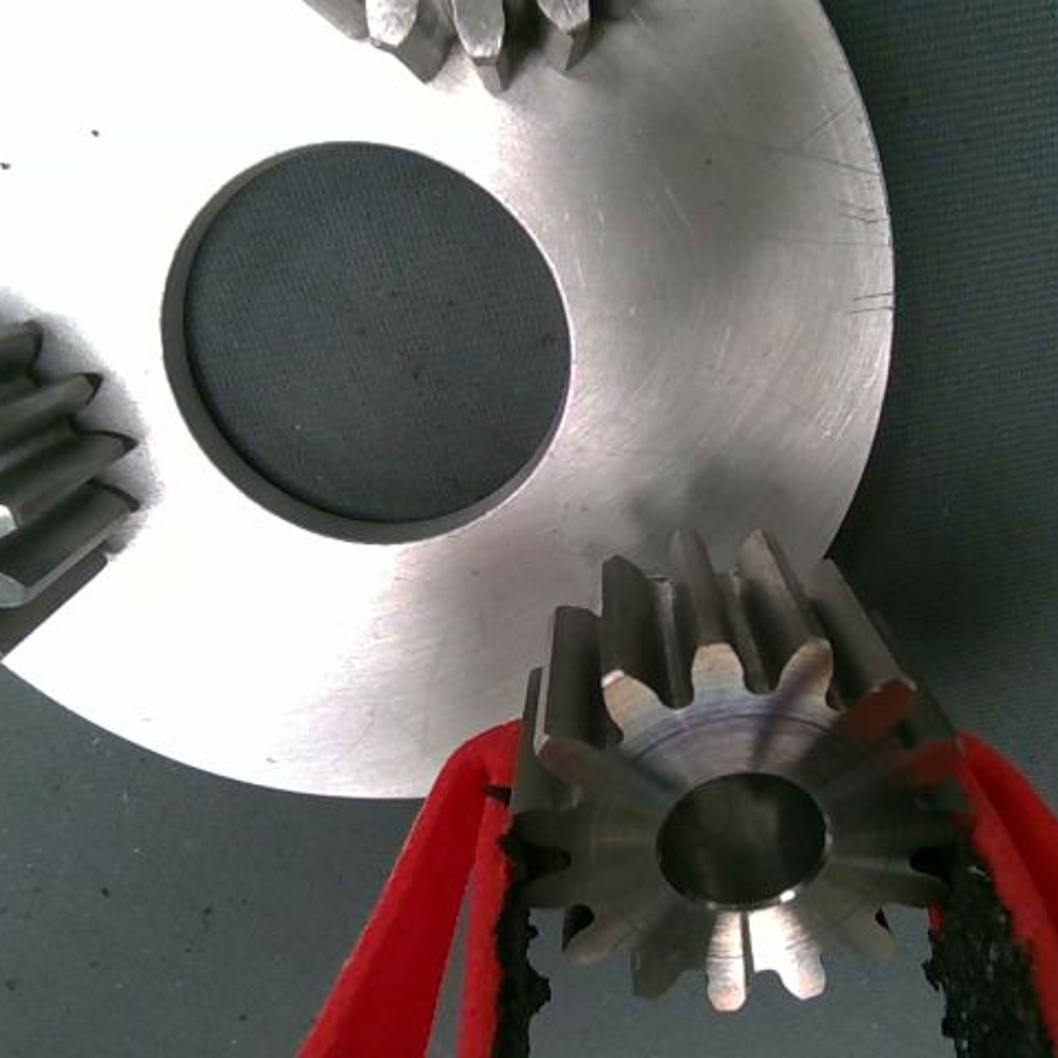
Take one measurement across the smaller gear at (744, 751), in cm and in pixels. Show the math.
True size ~ 4.7 cm
Endpoints: (709, 993), (775, 542)
Apparent size = sqrt((775 - 709)**2 + (993 - 542)**2) = 456 px
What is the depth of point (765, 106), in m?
0.103
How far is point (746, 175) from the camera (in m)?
0.106
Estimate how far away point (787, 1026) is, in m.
0.175
